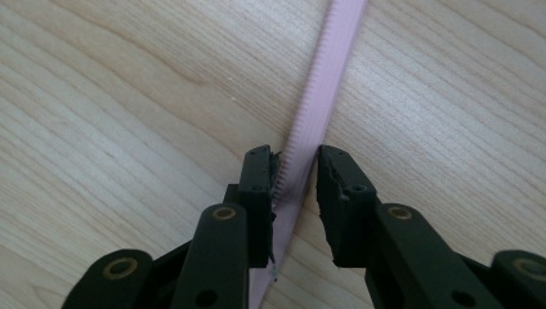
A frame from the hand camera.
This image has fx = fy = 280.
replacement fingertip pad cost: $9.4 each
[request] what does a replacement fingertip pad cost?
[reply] $9.4 each
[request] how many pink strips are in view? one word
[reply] One
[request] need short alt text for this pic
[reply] Black gripper jaws around a slim pale pink strip with a ridged edge on a wood-grain surface.
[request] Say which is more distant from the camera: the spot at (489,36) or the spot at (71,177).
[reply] the spot at (71,177)
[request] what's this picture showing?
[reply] It's a close view of a black gripper positioned around a long, pale pink ridged strip lying on a light wood-grain surface.
